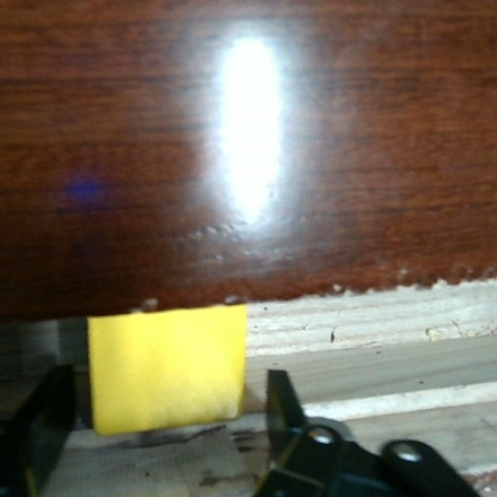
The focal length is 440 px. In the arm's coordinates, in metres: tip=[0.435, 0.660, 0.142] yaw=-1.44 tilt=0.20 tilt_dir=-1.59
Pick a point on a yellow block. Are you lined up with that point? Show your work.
Yellow block: at (167, 369)
Going straight down, the gripper lands at: (172, 389)
Error right in the picture ≈ -0.005 m
Error up in the picture ≈ 0.018 m
Picture right, in the arm's axes = (cos(yaw), sin(yaw)) = (cos(-1.44), sin(-1.44)) = (0.130, -0.991)
Picture up, in the arm's axes = (-sin(yaw), cos(yaw)) = (0.991, 0.130)
Move = error right × picture right + error up × picture up = -0.005 × (0.130, -0.991) + 0.018 × (0.991, 0.130) = (0.017, 0.007) m
New position = tip + move = (0.435, 0.660) + (0.017, 0.007) = (0.452, 0.667) m
Length of the move = √(0.017² + 0.007²) = 0.018 m
Lined up (within 0.02 m)? 0.018 < 0.02, so yes
